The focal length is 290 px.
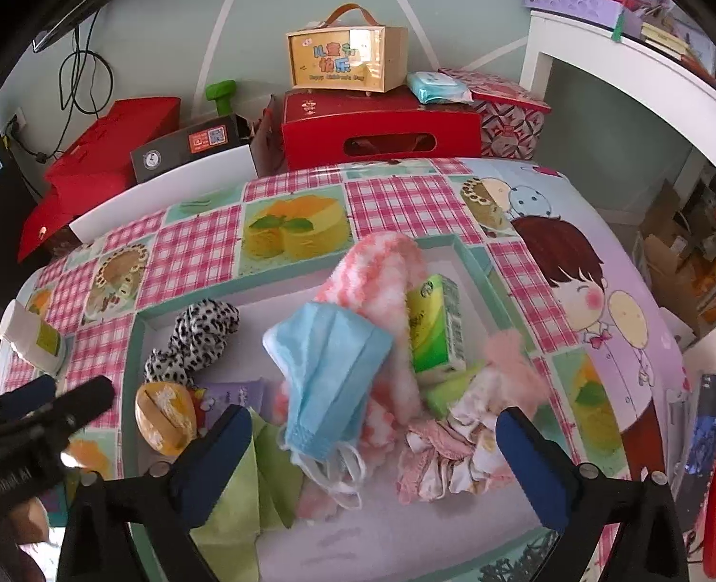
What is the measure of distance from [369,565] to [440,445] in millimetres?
93

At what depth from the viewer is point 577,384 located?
0.175 m

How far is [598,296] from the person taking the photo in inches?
8.60

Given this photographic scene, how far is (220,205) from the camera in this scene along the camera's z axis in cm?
32.8

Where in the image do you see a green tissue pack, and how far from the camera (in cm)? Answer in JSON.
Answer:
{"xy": [436, 329], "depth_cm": 16.4}

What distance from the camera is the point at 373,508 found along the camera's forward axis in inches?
5.57

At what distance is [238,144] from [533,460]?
0.468m

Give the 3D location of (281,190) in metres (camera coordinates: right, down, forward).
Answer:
(-0.092, -0.122, 0.331)

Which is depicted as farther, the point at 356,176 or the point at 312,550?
the point at 356,176

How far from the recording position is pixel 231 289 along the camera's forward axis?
0.223 meters

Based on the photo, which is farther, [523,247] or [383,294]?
[523,247]

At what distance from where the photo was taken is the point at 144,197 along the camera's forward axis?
0.365m

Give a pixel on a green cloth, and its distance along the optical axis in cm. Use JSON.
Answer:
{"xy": [242, 500], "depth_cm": 12.1}

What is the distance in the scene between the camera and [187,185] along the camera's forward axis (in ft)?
1.230

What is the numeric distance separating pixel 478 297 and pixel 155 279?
1.063ft

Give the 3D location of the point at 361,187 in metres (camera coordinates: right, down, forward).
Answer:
(0.003, -0.119, 0.325)

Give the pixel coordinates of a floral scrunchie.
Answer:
(442, 453)

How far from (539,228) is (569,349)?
0.486ft

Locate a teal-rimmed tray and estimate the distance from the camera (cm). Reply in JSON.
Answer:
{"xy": [131, 361], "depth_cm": 18.4}

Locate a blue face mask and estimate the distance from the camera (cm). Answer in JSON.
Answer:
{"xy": [328, 366], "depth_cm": 14.0}

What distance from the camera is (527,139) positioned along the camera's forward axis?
0.498 m

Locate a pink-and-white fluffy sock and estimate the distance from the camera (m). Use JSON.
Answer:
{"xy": [380, 281], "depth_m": 0.171}

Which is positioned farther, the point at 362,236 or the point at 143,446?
the point at 362,236
